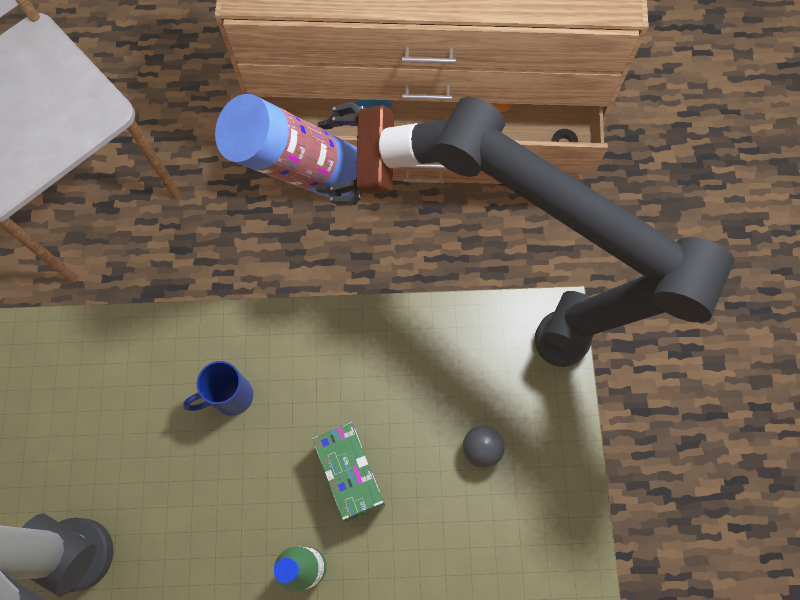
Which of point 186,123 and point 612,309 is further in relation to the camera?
point 186,123

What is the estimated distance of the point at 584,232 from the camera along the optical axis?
953 millimetres

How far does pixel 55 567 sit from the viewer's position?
3.595ft

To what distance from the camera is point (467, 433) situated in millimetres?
1251

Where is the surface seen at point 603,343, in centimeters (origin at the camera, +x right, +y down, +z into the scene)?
(56.6, 12.1, 219.8)

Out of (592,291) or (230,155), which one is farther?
(592,291)

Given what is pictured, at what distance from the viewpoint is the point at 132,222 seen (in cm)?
232.5

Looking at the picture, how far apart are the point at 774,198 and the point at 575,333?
1455 millimetres

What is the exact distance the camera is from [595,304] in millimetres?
1106

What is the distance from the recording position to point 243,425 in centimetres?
129.9

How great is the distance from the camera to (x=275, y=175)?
1063 mm

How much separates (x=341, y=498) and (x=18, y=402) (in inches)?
22.67

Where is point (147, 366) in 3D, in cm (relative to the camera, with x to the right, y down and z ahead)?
(-42.6, 11.2, 133.1)

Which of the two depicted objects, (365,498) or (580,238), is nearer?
(365,498)

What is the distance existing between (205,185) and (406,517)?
4.693 feet

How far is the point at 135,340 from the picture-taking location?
4.414ft

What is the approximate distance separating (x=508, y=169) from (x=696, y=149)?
1.621m

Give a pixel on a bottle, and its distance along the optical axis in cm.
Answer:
(283, 145), 101.3 cm
